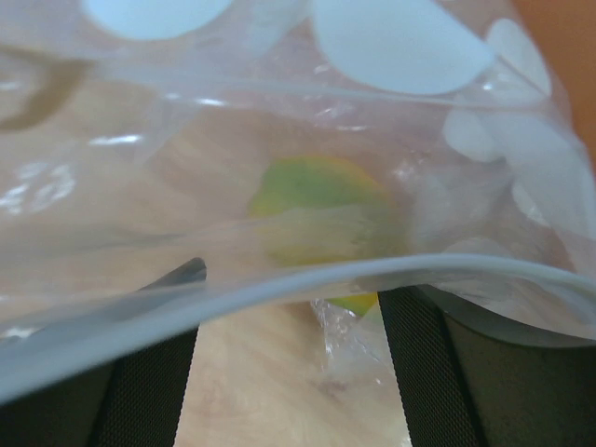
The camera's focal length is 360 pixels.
Prompt: Compare the depth of pixel (78,199) and pixel (108,324); which is closer to the camera?
a) pixel (78,199)
b) pixel (108,324)
Response: b)

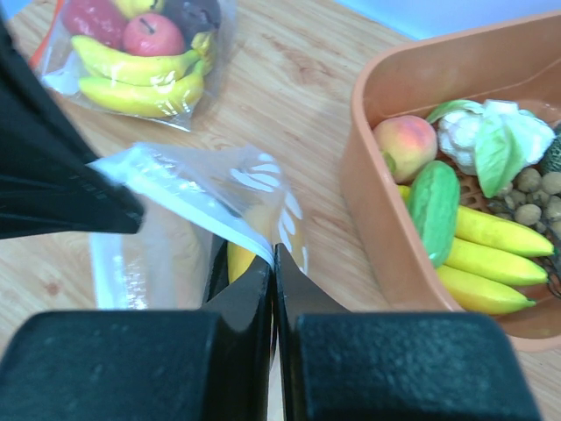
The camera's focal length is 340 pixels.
Prompt: Compare the depth of pixel (110,47) and pixel (370,334); which is closer to the camera?
a) pixel (370,334)
b) pixel (110,47)
Response: a)

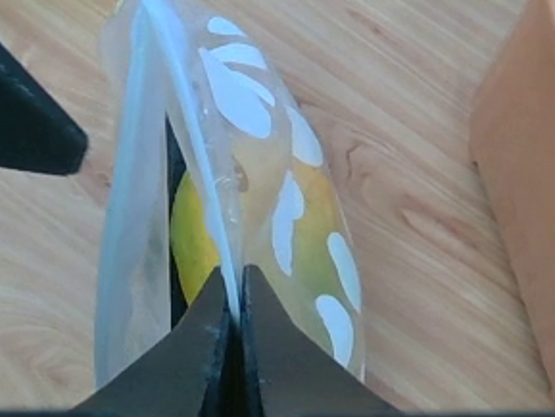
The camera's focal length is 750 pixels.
Prompt: Compare the depth of pixel (273,304) and pixel (404,229); which is closer to the camera?
a) pixel (404,229)
b) pixel (273,304)
Response: b)

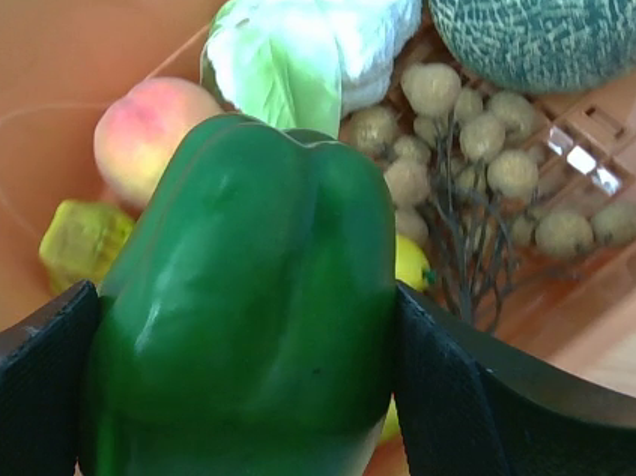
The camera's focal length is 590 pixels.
Prompt: Compare the depth of pixel (98,407) and pixel (627,251); which is closer to the camera?
a) pixel (627,251)
b) pixel (98,407)
Response: b)

